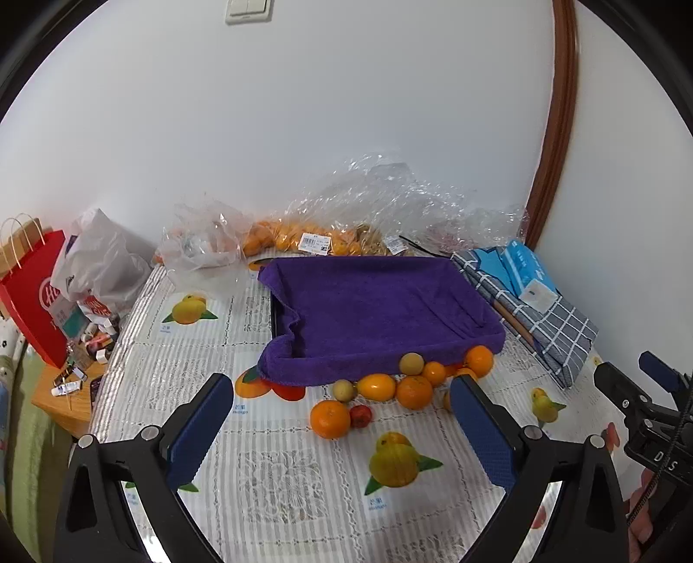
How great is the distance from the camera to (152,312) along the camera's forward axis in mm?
340

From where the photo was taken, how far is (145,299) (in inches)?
14.14

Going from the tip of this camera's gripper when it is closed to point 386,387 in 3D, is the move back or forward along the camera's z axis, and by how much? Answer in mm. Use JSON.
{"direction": "forward", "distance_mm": 146}

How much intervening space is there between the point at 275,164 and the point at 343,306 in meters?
0.33

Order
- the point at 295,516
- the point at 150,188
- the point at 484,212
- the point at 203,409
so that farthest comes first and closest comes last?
the point at 484,212 → the point at 150,188 → the point at 295,516 → the point at 203,409

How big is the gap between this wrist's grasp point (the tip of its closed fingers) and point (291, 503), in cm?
16.8

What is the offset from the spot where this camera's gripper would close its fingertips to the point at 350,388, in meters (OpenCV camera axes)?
(0.008, 0.061, 0.148)

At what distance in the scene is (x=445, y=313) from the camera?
1.356 feet

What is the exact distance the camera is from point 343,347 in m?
0.34

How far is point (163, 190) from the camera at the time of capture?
459 mm

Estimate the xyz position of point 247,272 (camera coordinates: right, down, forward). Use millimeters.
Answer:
(-166, -48, 442)

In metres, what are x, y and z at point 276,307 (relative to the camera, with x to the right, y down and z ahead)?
(-0.088, 0.010, 0.346)

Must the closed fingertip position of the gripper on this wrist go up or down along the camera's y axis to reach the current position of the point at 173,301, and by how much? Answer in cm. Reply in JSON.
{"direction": "up", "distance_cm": 3.3}

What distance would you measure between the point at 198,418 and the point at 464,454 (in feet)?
0.91

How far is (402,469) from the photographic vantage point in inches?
8.82

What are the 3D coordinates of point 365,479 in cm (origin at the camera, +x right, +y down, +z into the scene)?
(2.2, 17.3, 21.5)

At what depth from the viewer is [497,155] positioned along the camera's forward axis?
1.760ft

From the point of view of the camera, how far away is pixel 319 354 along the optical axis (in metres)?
0.33

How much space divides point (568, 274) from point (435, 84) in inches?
24.23

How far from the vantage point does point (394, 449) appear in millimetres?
243

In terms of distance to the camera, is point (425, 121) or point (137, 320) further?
point (425, 121)

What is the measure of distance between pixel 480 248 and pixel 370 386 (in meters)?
0.41

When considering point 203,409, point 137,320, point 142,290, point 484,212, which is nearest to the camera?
point 203,409

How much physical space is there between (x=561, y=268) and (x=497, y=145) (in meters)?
0.40

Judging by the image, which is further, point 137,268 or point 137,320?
point 137,268

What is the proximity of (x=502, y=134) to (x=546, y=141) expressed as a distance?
18.0 centimetres

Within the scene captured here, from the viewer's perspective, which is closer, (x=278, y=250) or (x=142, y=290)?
(x=142, y=290)
